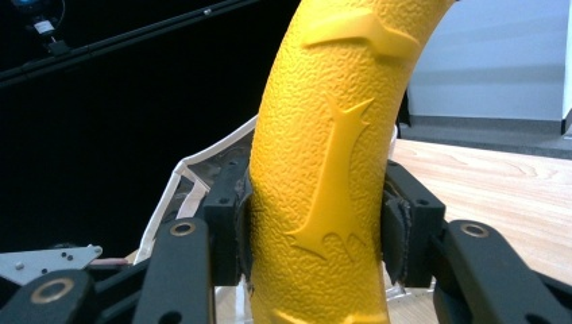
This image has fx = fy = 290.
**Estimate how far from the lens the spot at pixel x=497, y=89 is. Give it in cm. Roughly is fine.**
145 centimeters.

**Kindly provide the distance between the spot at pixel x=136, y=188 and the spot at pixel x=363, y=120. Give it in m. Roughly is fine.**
1.27 meters.

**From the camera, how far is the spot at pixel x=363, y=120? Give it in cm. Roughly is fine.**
7 centimeters.

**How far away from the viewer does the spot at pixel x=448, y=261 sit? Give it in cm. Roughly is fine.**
7 centimeters.

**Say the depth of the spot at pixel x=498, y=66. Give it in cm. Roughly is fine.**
139 centimeters.

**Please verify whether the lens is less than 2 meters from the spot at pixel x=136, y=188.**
Yep.

